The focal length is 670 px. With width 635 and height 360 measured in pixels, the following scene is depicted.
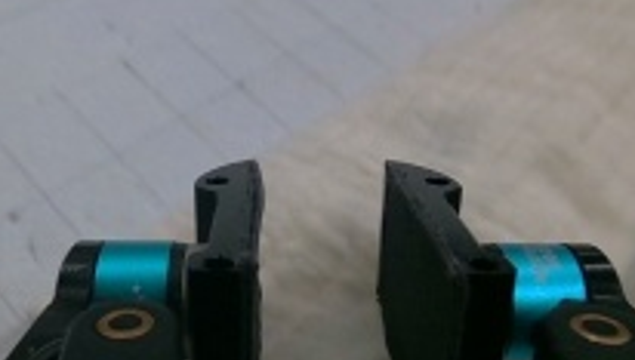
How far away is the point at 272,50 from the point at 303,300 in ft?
0.288

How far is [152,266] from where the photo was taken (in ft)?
0.263

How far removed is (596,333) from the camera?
0.244ft

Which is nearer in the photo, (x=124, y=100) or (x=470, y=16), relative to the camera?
(x=124, y=100)

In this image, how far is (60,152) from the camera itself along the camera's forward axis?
0.503ft

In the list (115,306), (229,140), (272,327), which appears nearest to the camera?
(115,306)

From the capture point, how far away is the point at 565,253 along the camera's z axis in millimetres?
85

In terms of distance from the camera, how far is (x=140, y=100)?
0.169 meters

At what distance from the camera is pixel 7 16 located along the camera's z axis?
17.6 centimetres

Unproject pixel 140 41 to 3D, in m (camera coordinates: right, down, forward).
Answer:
(-0.049, -0.039, 0.182)

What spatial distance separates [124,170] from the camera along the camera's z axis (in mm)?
155

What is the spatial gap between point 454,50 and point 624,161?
0.057 meters

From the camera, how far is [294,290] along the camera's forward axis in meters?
0.131

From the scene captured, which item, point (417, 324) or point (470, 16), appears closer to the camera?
point (417, 324)

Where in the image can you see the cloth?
(590,81)

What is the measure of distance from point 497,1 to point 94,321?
0.199 m

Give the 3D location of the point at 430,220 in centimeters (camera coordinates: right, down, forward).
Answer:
(1.4, 0.5, 8.9)

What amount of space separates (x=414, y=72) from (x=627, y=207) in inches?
2.63
